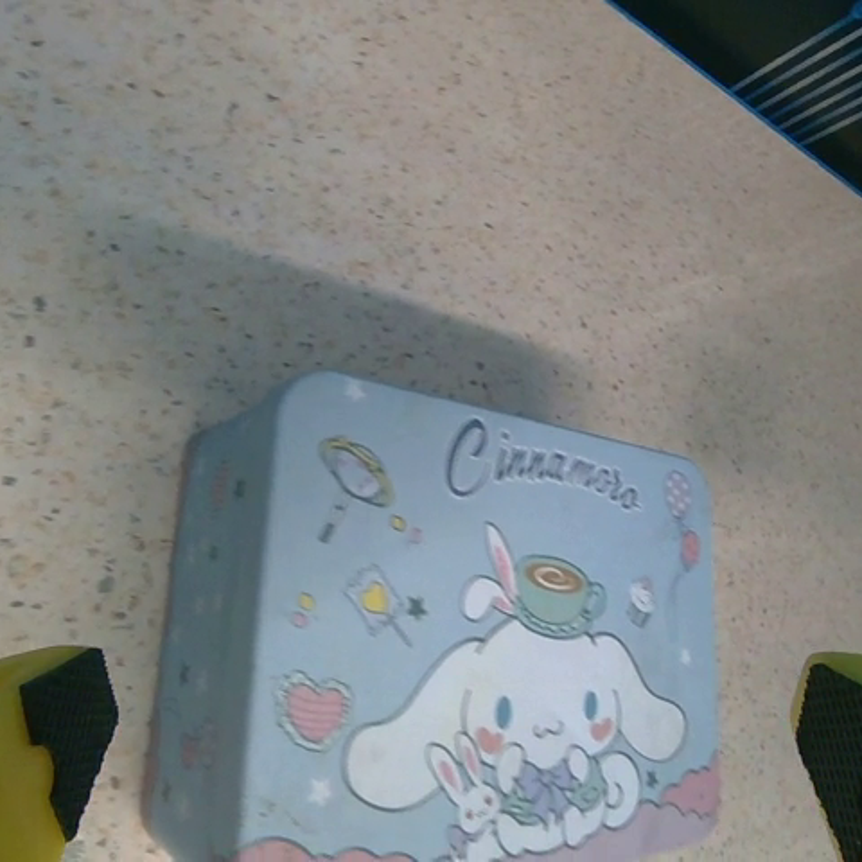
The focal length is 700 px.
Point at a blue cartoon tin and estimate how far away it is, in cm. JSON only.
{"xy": [440, 638], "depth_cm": 17.8}
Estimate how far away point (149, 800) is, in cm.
19.3
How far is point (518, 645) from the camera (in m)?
0.193
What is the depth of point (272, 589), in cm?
15.3
